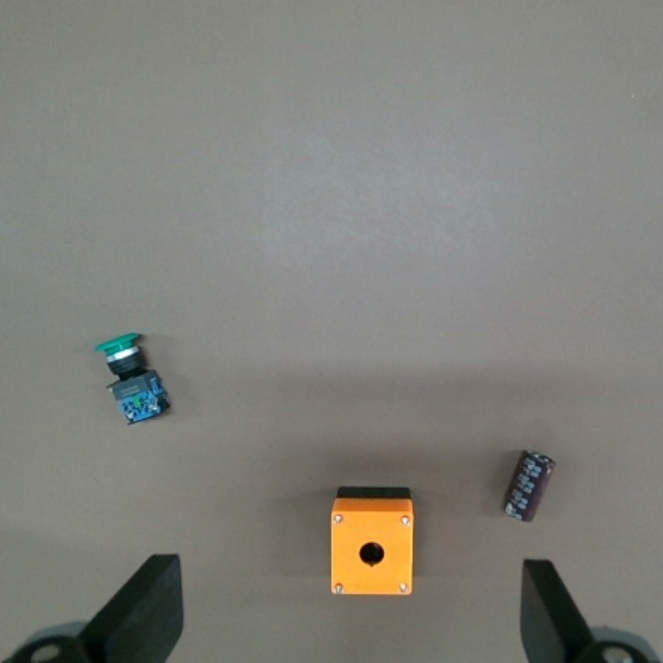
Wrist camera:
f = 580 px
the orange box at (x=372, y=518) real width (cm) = 7.0
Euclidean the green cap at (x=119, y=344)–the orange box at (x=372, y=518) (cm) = 27.1
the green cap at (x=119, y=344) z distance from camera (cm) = 51.0
